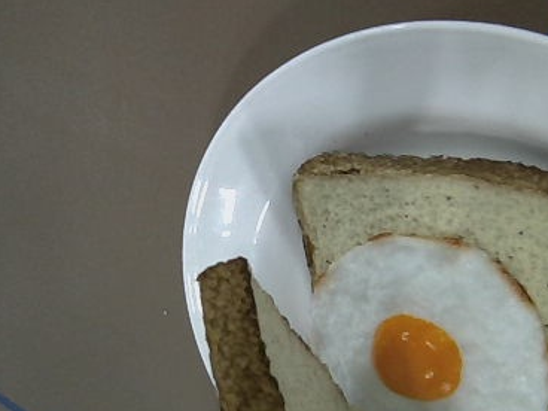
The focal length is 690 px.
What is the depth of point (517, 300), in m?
0.230
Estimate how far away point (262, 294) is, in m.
0.163
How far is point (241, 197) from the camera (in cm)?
27.8
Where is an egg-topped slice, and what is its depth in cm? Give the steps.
Location: (428, 338)
Edge pixels: (313, 341), (545, 341)
Span in pixels = 545 − 313 = 232 px
Real span ≈ 8.8 cm
Depth = focal length × real span ÷ span in pixels = 690 × 8.8 ÷ 232 = 26.2 cm
